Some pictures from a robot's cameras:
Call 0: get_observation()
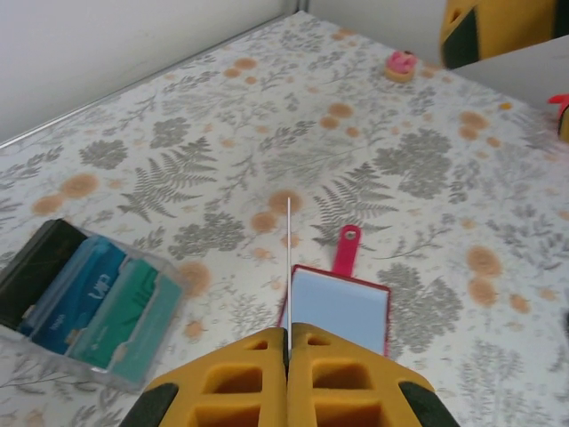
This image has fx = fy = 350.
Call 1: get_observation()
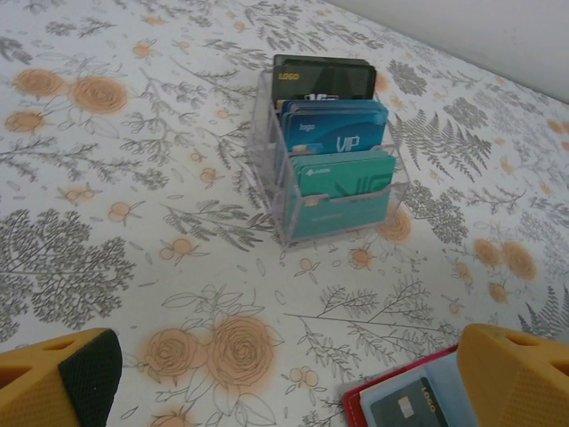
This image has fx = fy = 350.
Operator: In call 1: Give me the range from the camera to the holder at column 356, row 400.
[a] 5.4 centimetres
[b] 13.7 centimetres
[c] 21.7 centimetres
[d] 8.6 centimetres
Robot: [c] 21.7 centimetres
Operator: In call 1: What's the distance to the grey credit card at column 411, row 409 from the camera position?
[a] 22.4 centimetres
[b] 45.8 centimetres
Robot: [a] 22.4 centimetres
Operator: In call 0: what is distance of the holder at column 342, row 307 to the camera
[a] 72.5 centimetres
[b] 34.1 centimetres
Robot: [b] 34.1 centimetres
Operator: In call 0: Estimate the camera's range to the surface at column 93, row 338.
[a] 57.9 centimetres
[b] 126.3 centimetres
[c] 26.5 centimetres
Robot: [c] 26.5 centimetres
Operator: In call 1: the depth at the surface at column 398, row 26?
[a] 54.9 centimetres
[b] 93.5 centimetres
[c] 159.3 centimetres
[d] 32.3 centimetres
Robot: [a] 54.9 centimetres
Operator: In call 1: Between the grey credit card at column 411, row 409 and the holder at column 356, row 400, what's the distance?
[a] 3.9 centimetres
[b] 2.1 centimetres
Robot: [a] 3.9 centimetres
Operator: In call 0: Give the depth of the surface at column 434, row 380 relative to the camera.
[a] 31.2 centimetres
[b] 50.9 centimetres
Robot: [a] 31.2 centimetres
